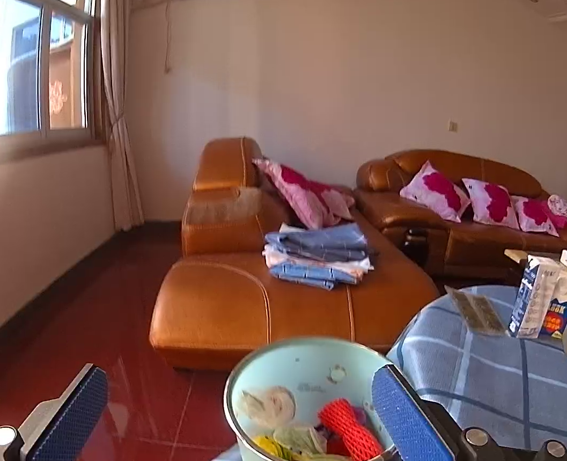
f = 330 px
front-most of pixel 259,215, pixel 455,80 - pixel 259,215
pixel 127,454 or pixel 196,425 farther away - pixel 196,425
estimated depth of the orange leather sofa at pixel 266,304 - 39 inches
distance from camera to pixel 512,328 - 18 inches
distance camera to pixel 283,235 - 46 inches
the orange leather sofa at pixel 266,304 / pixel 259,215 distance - 19 inches
